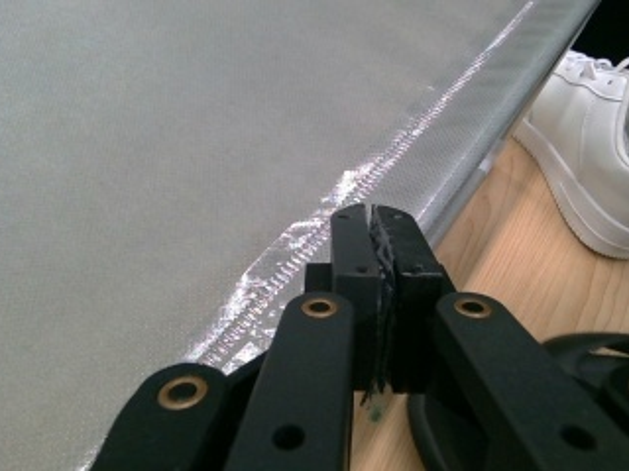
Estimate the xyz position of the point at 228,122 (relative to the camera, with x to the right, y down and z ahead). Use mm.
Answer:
(-30, -40, 150)

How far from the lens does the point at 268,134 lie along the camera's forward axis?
149 mm

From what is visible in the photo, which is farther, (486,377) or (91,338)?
(91,338)

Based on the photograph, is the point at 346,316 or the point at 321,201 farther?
the point at 321,201

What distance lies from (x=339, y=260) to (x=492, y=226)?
327mm

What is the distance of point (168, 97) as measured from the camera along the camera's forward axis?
154 mm

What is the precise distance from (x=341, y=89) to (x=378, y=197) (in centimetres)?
5.4

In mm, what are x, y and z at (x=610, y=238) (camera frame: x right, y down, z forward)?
(246, 2, 346)

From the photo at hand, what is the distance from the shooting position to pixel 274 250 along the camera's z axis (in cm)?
12.5

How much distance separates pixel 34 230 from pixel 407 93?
13.5 centimetres

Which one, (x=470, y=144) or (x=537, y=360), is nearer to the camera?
(x=537, y=360)

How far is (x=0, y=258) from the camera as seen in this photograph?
4.62 inches

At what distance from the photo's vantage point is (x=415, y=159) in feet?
0.478

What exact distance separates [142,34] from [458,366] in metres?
0.171

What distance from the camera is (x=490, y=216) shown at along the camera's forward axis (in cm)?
37.8

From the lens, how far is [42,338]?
0.107 m

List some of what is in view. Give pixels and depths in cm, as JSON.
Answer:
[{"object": "shelf", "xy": [154, 148], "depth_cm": 14.2}]

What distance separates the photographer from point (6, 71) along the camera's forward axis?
154mm
